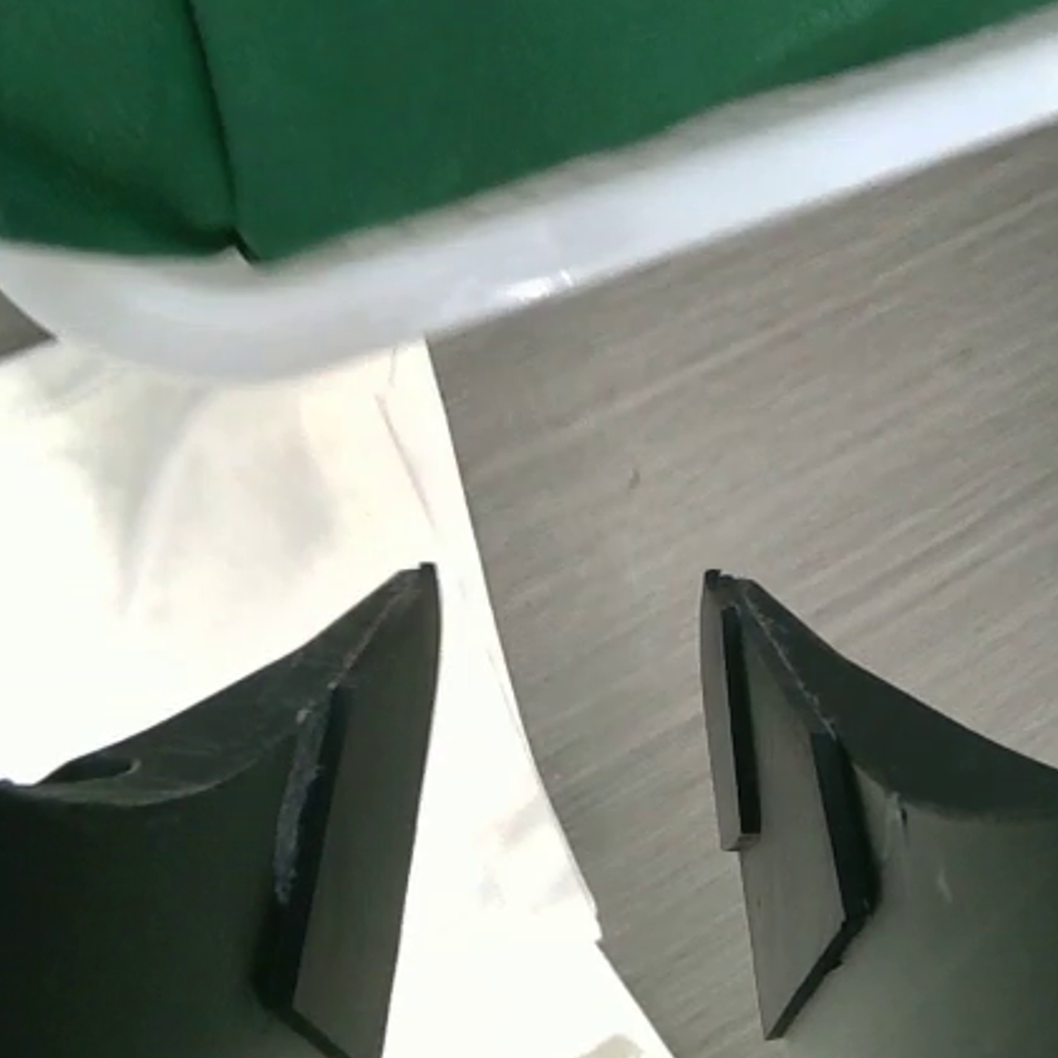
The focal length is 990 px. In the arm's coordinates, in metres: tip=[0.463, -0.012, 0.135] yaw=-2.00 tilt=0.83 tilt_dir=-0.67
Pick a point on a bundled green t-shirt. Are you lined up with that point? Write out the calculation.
Bundled green t-shirt: pixel (268, 71)
Going straight down, the gripper lands at: (473, 524)
Offset right in the image ≈ -0.043 m
Offset up in the image ≈ 0.077 m
Image right, in the arm's axes = (cos(yaw), sin(yaw)) = (cos(-2.00), sin(-2.00)) = (-0.416, -0.909)
Image up, in the arm's axes = (-sin(yaw), cos(yaw)) = (0.909, -0.416)
Move = offset right × image right + offset up × image up = -0.043 × (-0.416, -0.909) + 0.077 × (0.909, -0.416) = (0.088, 0.007) m
Target = tip + move = (0.463, -0.012) + (0.088, 0.007) = (0.551, -0.005) m
Distance to move = √(0.088² + 0.007²) = 0.088 m
Lined up (within 0.02 m)? 0.088 ≥ 0.02, so no
